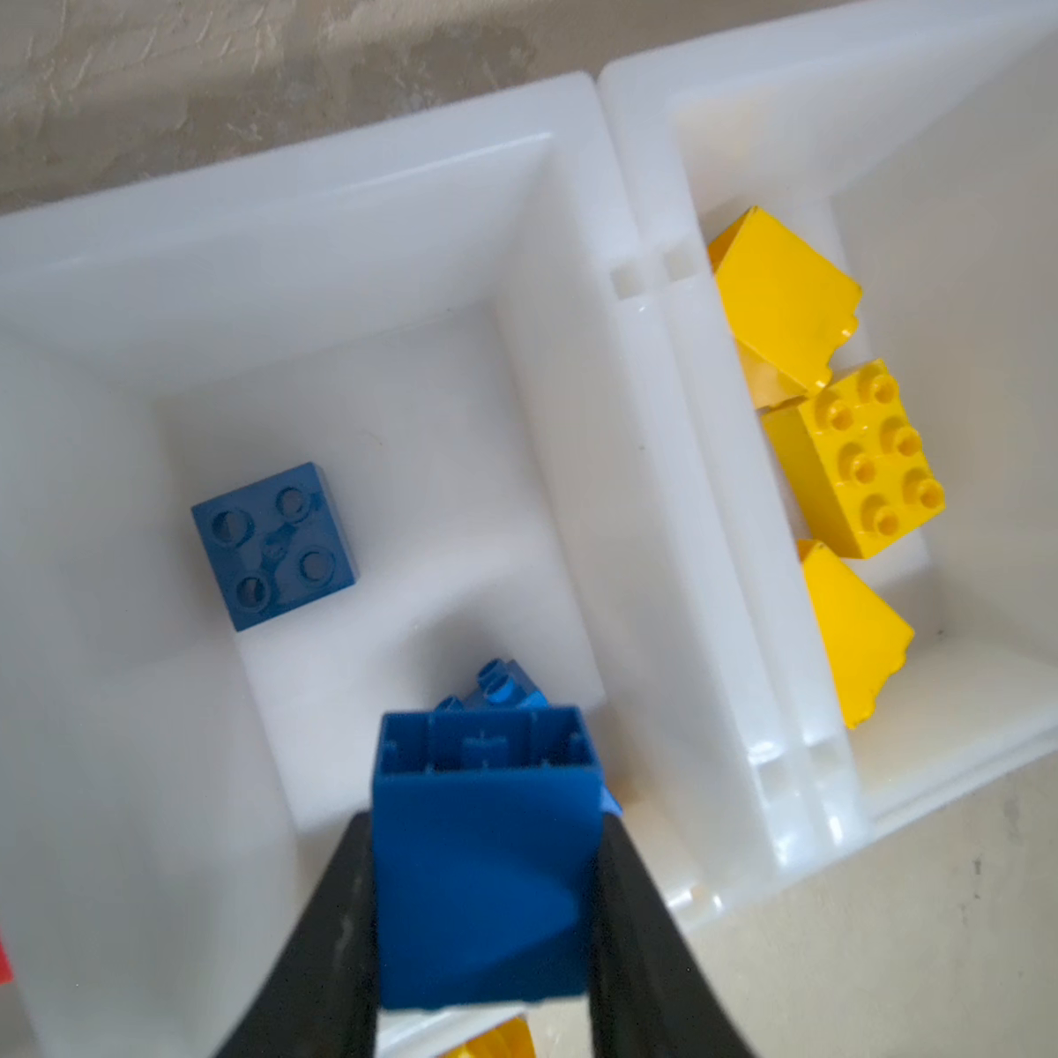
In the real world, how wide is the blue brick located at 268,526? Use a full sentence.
To grasp the blue brick located at 268,526, the gripper must open about 32 mm.
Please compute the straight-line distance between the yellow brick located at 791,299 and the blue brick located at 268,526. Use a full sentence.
The estimated distance from the blue brick located at 268,526 to the yellow brick located at 791,299 is 148 mm.
